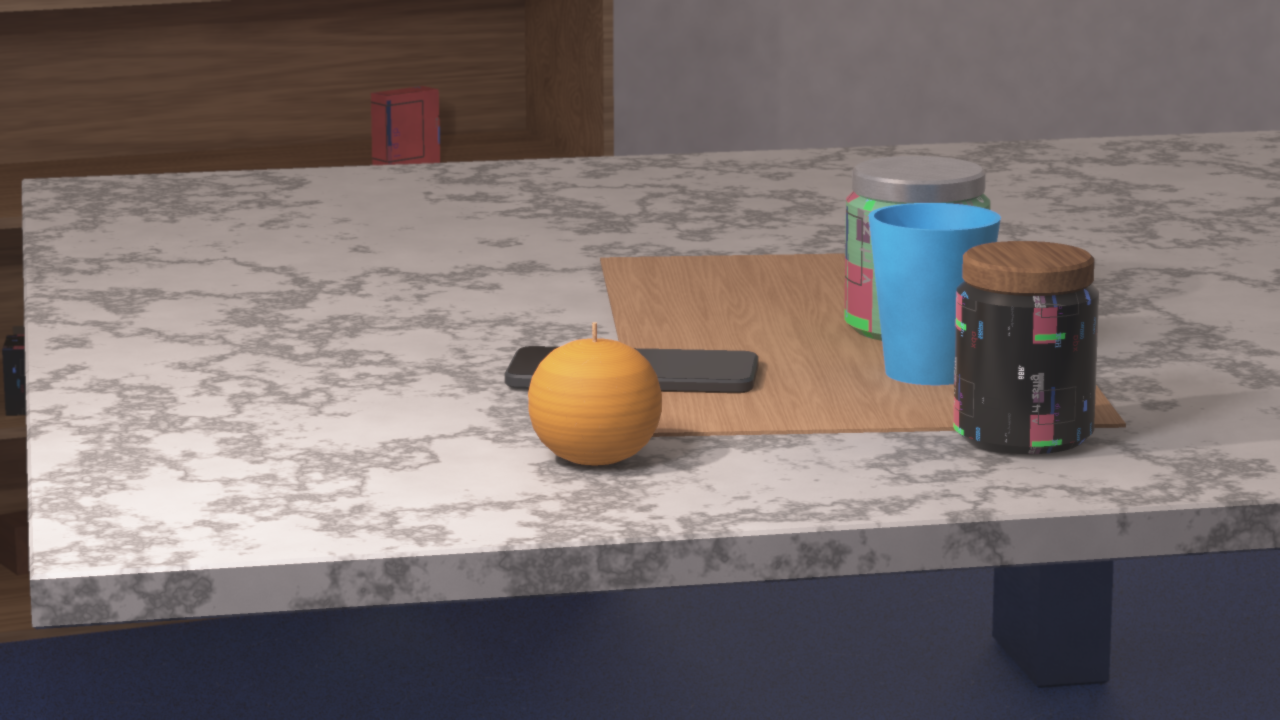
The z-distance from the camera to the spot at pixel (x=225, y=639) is 3.38 meters.
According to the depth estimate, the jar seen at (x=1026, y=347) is 1.69 meters from the camera.
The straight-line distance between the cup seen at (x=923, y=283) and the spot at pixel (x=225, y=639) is 1.70 meters.
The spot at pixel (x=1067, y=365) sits 1.69 meters from the camera.
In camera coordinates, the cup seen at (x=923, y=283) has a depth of 1.82 meters.
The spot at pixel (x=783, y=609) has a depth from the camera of 3.47 meters.
